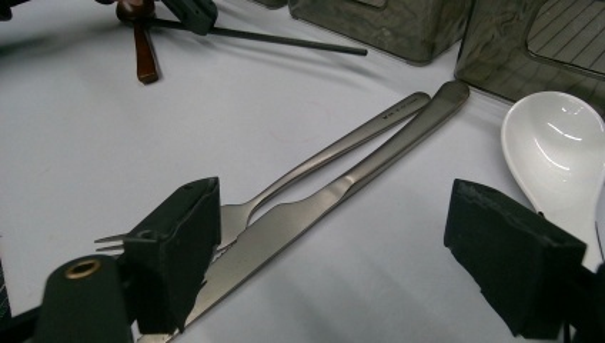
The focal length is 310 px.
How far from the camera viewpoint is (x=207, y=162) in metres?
0.18

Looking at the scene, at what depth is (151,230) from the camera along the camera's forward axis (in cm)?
6.7

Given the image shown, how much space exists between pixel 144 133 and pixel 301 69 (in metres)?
0.12

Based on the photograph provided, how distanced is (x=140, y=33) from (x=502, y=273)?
341 millimetres

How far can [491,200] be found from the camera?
78 mm

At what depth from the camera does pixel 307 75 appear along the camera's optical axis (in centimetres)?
22.7

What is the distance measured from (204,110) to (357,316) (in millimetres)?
164

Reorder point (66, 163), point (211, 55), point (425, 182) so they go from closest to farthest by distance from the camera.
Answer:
point (425, 182), point (66, 163), point (211, 55)

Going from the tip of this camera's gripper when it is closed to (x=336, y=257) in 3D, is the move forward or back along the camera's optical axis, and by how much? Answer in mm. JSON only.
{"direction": "forward", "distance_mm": 22}

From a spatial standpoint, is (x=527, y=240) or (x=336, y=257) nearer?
(x=527, y=240)

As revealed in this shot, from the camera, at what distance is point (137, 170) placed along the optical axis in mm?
185

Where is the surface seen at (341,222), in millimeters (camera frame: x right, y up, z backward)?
(18, -24, -145)

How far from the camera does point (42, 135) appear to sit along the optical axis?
0.22 meters

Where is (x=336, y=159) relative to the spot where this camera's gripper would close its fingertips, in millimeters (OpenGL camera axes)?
(10, 13, -59)

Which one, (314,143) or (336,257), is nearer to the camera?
(336,257)

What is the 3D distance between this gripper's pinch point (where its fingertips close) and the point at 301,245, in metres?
0.04

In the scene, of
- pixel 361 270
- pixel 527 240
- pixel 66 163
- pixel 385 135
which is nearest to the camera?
pixel 527 240

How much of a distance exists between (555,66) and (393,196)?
10.4cm

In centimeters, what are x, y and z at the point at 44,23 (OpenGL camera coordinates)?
(-30.9, 17.8, -37.1)

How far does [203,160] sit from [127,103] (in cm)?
10.0

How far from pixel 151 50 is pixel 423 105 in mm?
234

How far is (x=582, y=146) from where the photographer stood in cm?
14.1

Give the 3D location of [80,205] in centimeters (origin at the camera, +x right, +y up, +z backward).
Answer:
(-12.5, -1.9, -17.3)

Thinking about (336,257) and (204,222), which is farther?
(336,257)

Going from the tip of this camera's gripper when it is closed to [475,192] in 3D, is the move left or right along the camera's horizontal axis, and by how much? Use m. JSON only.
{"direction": "right", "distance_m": 0.038}

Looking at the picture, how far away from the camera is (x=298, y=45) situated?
252mm

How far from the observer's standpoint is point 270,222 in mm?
147
